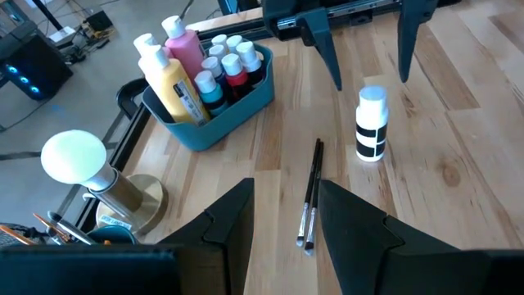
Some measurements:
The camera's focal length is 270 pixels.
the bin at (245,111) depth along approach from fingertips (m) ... 0.324
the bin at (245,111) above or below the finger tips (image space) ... above
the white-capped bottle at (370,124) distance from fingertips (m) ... 0.213
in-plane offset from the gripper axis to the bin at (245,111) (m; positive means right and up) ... -0.041, -0.032
